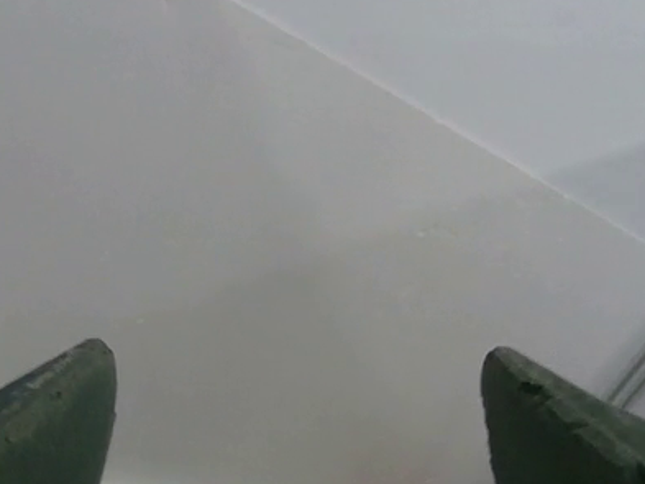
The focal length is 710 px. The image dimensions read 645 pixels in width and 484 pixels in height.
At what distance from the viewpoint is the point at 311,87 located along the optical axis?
2.387 feet

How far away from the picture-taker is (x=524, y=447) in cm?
11.4

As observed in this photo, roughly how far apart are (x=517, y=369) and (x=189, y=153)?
63.1cm

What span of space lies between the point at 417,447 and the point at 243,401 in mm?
283

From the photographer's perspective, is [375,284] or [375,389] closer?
[375,284]

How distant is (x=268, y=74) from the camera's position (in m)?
0.709

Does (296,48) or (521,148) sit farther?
(521,148)

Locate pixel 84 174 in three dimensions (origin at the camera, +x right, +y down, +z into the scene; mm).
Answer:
(-235, -66, 696)

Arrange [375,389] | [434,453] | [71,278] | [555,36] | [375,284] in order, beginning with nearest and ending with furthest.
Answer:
[71,278], [555,36], [375,284], [375,389], [434,453]

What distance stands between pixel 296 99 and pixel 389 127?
4.40 inches

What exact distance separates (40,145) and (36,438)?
62.4 centimetres

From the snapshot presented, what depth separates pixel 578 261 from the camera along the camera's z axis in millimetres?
944

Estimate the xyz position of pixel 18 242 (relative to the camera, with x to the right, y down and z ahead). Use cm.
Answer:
(-30.5, 0.0, 70.5)

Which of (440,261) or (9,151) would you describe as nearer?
(9,151)

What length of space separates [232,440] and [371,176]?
38.3 cm

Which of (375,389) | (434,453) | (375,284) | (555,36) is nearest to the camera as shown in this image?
(555,36)

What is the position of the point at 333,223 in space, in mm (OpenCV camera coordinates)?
(13, -20, 806)

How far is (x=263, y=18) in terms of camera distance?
2.244ft

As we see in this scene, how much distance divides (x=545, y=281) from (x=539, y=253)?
0.048 metres

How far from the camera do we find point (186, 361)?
0.825m

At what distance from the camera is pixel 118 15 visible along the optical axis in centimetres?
64.4

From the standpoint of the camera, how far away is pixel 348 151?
77.2cm

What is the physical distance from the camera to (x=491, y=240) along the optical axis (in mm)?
884
